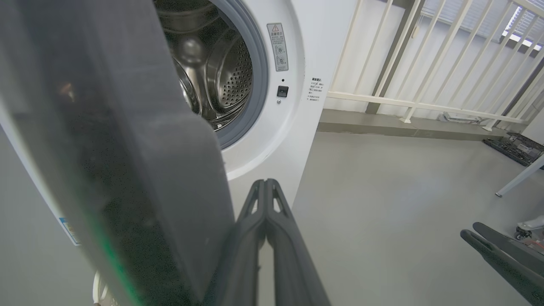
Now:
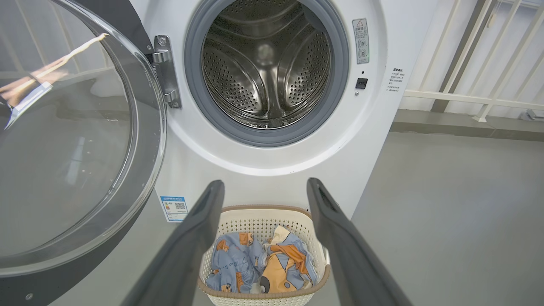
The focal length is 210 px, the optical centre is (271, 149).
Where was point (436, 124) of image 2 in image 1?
[369, 125]
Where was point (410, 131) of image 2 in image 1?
[347, 131]
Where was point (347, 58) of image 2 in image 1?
[265, 65]
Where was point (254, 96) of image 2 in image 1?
[183, 95]
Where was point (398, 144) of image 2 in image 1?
[335, 145]
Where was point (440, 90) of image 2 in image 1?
[372, 93]
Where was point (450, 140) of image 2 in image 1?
[380, 139]
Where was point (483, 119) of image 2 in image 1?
[408, 120]
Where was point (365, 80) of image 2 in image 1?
[286, 88]
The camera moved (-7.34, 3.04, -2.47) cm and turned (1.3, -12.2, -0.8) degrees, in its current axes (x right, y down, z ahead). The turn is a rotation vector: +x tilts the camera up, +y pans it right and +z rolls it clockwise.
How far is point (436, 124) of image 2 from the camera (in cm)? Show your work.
Match in image 1: (369, 125)
Lens distortion: small
Corrected for the turn = (369, 125) rotated by (-1.3, 12.2, 0.8) degrees = (431, 129)
Shift in x = 431 - 436 = -5 px, too small to triangulate
Depth by eye ~ 127.9 cm
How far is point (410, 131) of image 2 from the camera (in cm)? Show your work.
Match in image 1: (347, 131)
Lens distortion: small
Corrected for the turn = (347, 131) rotated by (-1.3, 12.2, 0.8) degrees = (403, 136)
Shift in x = 403 - 410 = -7 px, too small to triangulate
Depth by eye ~ 130.7 cm
